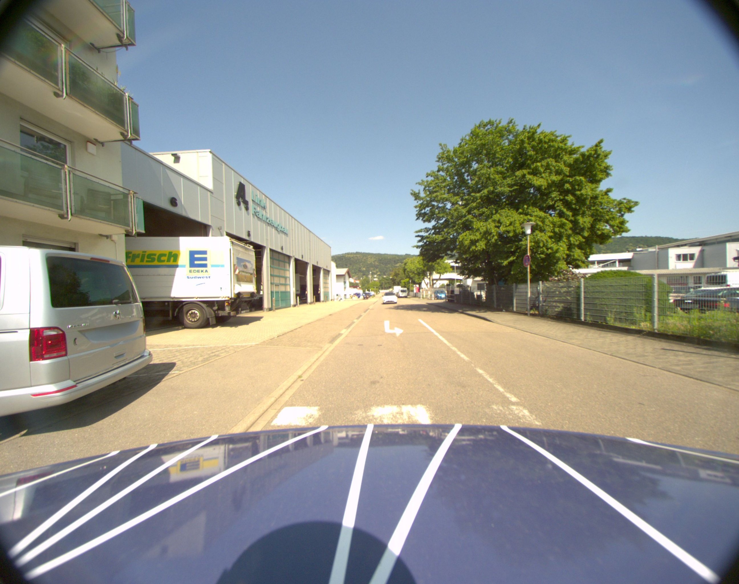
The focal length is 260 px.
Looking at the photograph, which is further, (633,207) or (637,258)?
(637,258)

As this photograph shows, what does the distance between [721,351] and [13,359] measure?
11.0 meters

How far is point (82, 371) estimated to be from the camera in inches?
114

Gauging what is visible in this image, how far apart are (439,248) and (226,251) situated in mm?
13311

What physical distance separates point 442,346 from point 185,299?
9.61 meters

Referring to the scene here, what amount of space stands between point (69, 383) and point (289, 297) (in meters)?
21.5

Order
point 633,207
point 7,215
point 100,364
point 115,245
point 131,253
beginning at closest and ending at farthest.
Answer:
point 100,364 → point 7,215 → point 115,245 → point 131,253 → point 633,207

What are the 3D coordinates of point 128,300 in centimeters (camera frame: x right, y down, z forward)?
(-364, 8, 390)

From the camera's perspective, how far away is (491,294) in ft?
60.9

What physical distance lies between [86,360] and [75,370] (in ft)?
0.58

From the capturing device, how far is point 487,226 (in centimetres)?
1472

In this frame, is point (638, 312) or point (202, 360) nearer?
point (202, 360)

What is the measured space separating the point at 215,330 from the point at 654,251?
76.0m

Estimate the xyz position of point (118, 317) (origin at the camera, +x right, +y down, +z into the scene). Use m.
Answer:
(-3.40, 0.30, 3.49)

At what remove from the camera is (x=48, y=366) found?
2.55 metres

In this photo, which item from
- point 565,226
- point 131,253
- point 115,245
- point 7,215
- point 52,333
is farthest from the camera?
point 565,226

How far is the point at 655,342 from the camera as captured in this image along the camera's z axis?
265 inches

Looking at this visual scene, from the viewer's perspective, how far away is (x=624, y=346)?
267 inches

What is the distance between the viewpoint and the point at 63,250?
6.85 m

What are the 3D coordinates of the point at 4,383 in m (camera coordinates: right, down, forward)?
(-3.30, 0.80, 2.34)

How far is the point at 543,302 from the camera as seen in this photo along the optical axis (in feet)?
38.6

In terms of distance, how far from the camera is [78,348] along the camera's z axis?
290 cm
